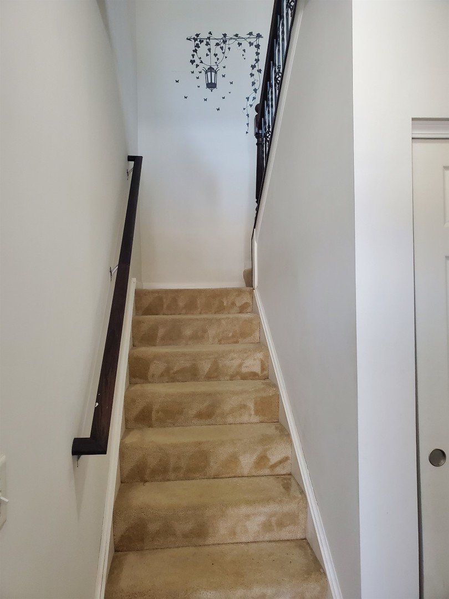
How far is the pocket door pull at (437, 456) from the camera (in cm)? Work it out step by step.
Opposite edges: (437, 448), (437, 467)
Actual size ≈ 6.4 cm
Apparent size = 467 − 448 = 19 px
Focal length ≈ 450 px
Distance = focal length × actual size ÷ apparent size = 450 × 6.4 ÷ 19 = 151.6 cm
